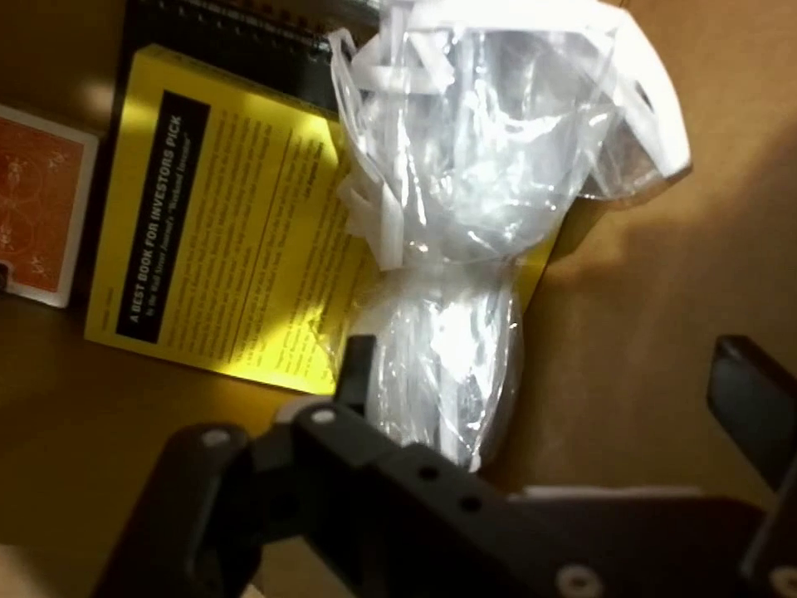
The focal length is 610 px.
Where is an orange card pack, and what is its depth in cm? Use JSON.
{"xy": [12, 199], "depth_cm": 29.3}
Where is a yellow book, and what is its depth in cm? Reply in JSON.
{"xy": [230, 232], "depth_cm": 29.5}
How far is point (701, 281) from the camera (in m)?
0.209
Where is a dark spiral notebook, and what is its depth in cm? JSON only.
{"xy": [230, 50], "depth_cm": 28.9}
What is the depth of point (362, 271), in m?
0.312
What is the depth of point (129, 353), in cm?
30.8
